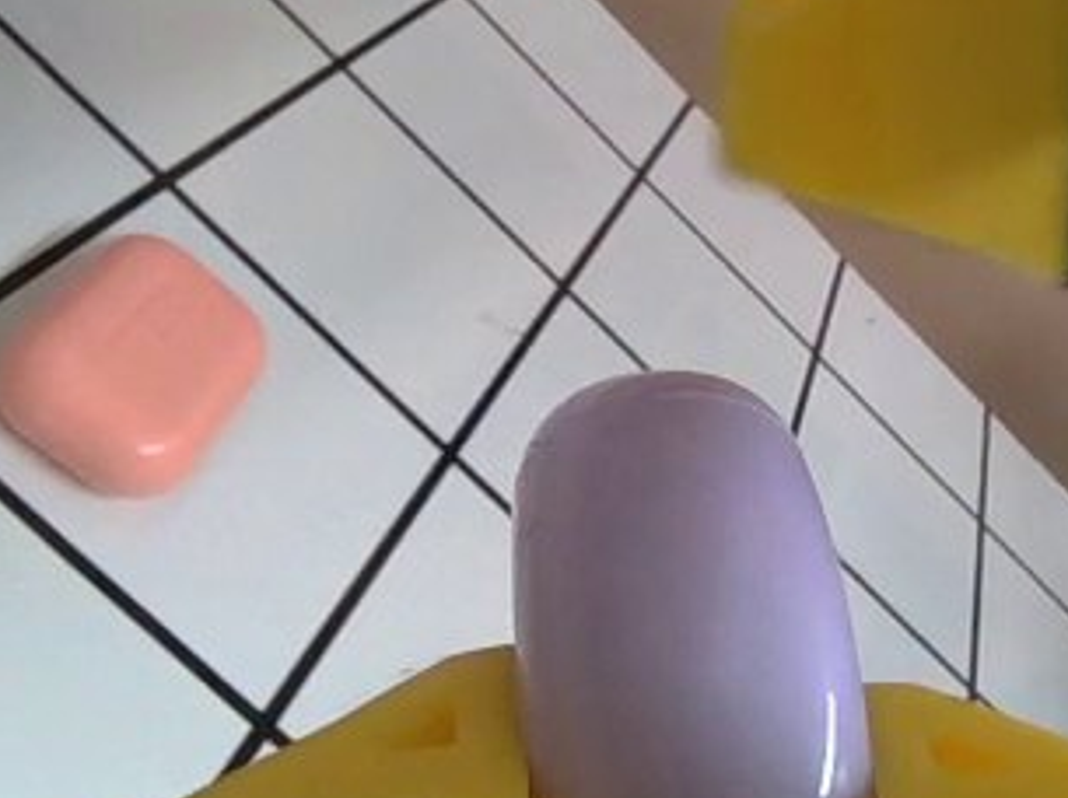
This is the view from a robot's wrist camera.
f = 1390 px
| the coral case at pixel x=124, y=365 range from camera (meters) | 0.277 |
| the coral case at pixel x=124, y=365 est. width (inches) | 1.7 |
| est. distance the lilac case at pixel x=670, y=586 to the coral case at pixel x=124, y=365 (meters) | 0.230 |
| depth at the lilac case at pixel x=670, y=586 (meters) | 0.075 |
